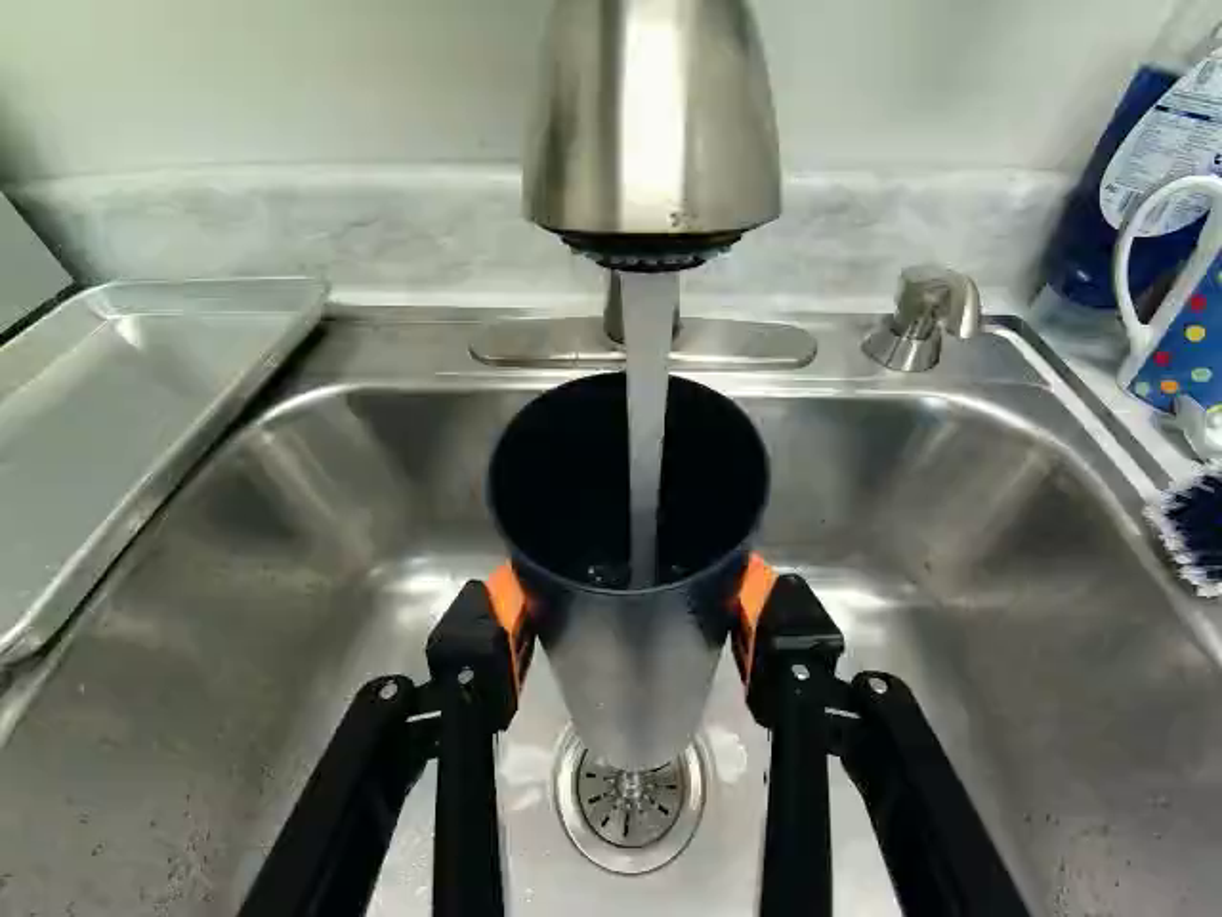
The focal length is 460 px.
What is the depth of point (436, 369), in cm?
34.0
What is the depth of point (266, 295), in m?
0.376
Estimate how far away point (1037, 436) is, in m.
0.288
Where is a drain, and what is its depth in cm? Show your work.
Location: (631, 820)
Edges: (555, 795), (699, 815)
Size in the image = sqrt((699 - 555)**2 + (815 - 795)**2) = 145 px
Physical size ~ 10.9 cm
Depth = focal length * physical size / size in the image = 460 * 10.9 / 145 = 34.6 cm
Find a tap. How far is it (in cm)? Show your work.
Location: (940, 297)
Edges: (902, 369), (955, 272)
Size in the image = sqrt((955 - 902)**2 + (369 - 272)**2) = 111 px
Physical size ~ 7.2 cm
Depth = focal length * physical size / size in the image = 460 * 7.2 / 111 = 29.8 cm
